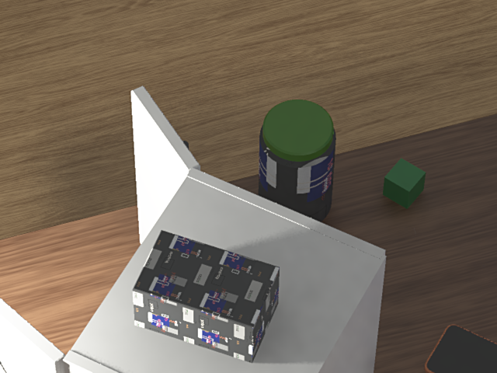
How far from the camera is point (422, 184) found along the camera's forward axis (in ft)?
7.95

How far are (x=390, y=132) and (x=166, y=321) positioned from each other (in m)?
1.74

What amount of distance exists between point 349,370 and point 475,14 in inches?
71.88

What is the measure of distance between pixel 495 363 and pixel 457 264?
139 millimetres

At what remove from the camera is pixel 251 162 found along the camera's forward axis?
11.899 ft

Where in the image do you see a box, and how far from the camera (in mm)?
[206,296], 1942 mm

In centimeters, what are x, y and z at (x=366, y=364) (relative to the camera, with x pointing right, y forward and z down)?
(12.1, 217.1, 18.4)

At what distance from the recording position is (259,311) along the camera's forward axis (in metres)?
1.93

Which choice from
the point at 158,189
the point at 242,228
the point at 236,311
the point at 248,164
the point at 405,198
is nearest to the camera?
the point at 236,311

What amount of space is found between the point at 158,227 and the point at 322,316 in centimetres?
19.0

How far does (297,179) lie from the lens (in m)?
2.32

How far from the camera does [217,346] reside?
6.476 ft

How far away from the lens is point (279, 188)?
7.678 feet

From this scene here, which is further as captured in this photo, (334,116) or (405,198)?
(334,116)

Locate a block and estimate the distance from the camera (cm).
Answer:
[404, 183], 240.3 cm

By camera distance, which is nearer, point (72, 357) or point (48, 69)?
point (72, 357)

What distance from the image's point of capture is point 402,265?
2378 mm

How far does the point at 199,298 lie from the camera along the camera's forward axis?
1.94 m

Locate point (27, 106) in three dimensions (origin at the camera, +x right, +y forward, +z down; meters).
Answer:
(-0.388, 3.695, -0.141)
